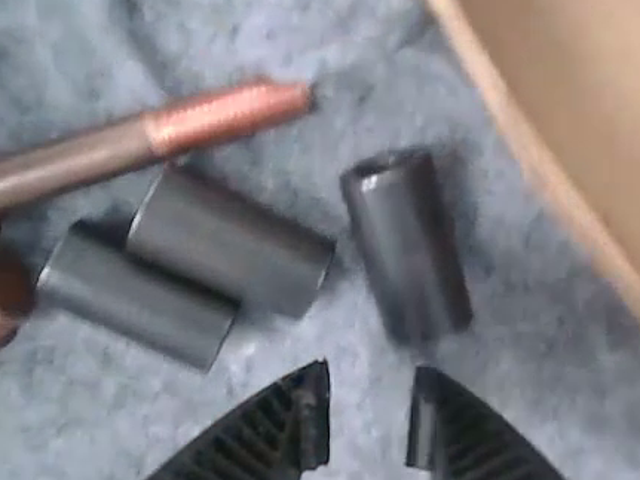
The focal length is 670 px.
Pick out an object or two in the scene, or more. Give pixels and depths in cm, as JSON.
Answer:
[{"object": "dark sleeve", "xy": [407, 248], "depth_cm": 12.0}, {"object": "copper bolt", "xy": [109, 159], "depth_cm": 12.7}]

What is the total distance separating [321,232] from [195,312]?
0.03 metres

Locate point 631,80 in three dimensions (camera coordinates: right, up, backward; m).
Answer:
(0.059, 0.030, -0.123)

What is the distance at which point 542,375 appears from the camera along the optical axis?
0.14 meters

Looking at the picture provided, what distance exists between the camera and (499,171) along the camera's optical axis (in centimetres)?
13.1

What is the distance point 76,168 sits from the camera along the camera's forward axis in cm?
12.7

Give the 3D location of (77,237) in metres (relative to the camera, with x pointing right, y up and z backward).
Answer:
(-0.044, 0.000, -0.129)

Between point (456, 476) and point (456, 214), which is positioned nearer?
point (456, 476)

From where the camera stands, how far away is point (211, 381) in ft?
0.48

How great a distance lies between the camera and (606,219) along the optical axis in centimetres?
13.1

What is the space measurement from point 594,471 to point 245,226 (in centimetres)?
9.8

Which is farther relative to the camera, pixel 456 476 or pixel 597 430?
pixel 597 430

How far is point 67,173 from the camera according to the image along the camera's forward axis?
0.13m

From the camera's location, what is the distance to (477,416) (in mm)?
108

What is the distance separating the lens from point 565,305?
13.8 cm

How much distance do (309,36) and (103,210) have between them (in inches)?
2.07

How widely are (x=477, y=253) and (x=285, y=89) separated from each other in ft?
0.16

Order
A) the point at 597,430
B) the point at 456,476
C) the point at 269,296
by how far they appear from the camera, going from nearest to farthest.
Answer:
the point at 456,476
the point at 269,296
the point at 597,430
